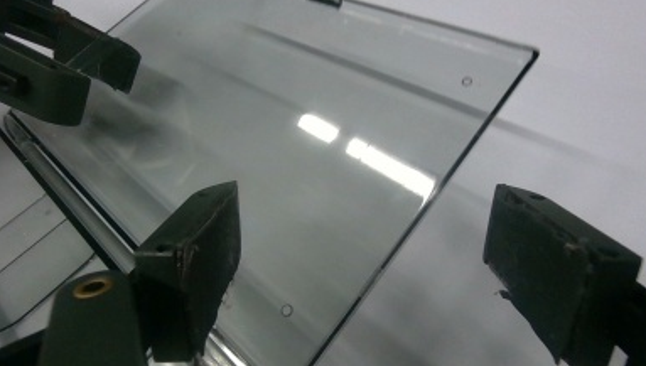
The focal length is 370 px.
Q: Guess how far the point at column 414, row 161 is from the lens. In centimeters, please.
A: 16.7cm
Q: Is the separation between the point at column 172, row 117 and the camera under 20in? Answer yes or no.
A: yes
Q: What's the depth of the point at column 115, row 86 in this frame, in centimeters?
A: 19.7cm
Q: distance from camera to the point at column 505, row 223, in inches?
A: 3.7in
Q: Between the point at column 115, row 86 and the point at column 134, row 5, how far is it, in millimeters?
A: 165mm
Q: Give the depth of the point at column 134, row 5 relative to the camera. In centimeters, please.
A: 31.7cm
